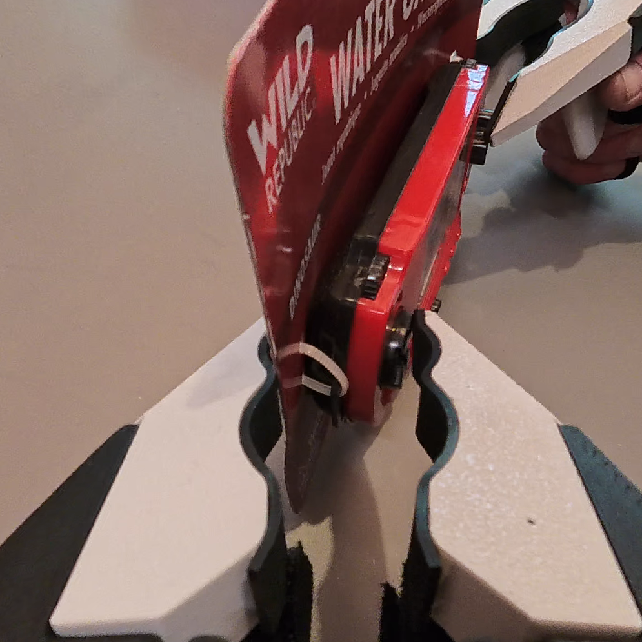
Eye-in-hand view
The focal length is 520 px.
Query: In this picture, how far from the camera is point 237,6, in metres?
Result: Roughly 0.371 m.
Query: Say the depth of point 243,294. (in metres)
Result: 0.228 m or so.
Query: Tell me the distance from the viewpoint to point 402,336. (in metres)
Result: Point 402,336 sits about 0.132 m away.
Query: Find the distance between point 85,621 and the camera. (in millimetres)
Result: It's roughly 61 mm from the lens.
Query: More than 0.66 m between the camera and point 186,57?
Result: no
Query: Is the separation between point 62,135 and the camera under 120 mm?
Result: no
